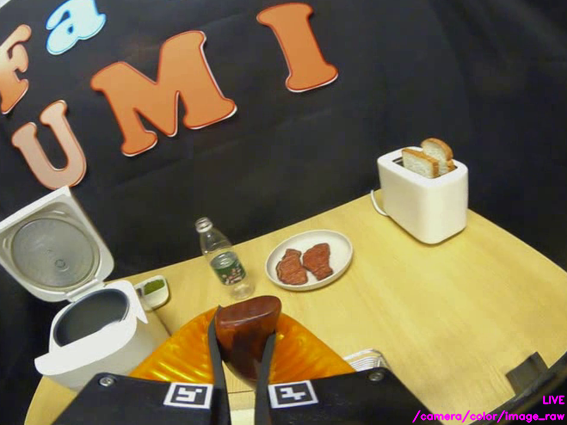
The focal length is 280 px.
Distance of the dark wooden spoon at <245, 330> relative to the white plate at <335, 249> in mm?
577 mm.
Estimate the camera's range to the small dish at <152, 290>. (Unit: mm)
706 mm.
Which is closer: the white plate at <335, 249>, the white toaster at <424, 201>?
The white toaster.
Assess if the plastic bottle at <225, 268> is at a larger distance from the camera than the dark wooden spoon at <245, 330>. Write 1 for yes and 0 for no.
1
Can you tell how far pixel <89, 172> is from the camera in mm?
722 mm.
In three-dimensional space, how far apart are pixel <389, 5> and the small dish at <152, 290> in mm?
1255 mm.
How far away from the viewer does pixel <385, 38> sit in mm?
673 mm.
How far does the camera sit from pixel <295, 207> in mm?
899 mm.
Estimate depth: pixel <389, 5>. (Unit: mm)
613 mm.
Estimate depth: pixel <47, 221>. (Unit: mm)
391 mm.
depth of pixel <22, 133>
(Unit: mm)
600 mm.
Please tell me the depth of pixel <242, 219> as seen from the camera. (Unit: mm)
888 mm.
